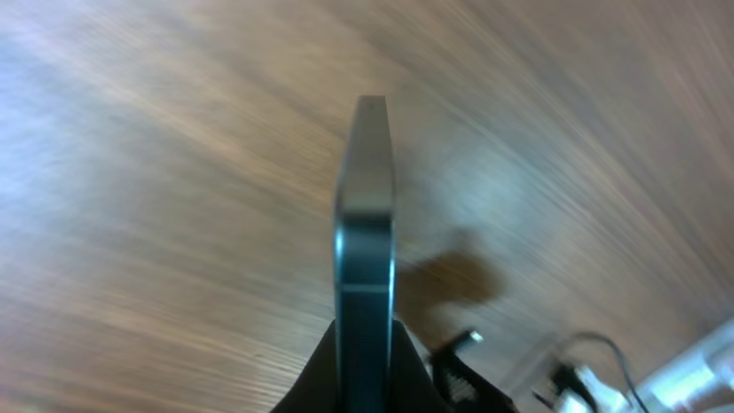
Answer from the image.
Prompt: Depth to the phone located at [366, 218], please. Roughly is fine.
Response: Seen from the camera, the phone located at [366, 218] lies at a depth of 0.06 m.

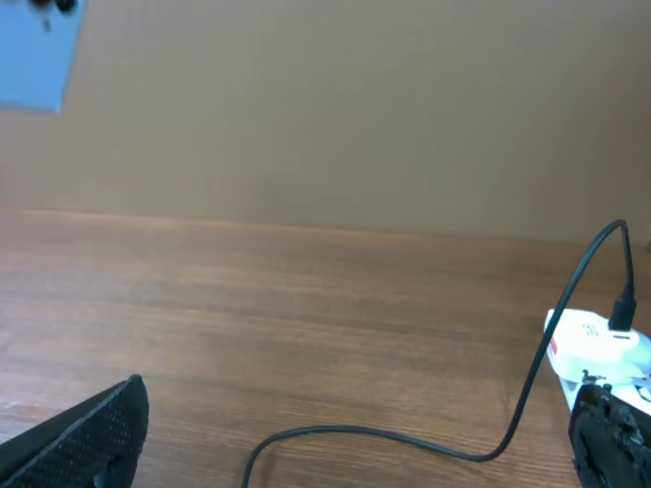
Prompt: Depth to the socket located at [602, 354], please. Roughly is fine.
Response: Seen from the camera, the socket located at [602, 354] lies at a depth of 0.30 m.

